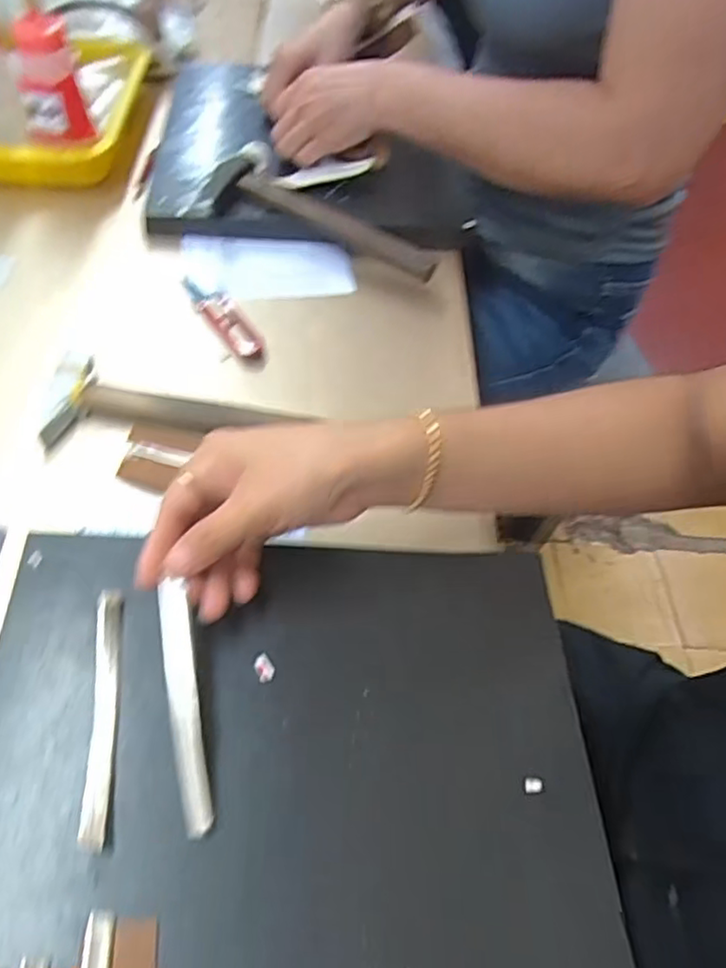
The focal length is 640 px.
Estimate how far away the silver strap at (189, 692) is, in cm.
30.9
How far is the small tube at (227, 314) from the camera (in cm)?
52.5
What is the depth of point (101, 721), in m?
0.315
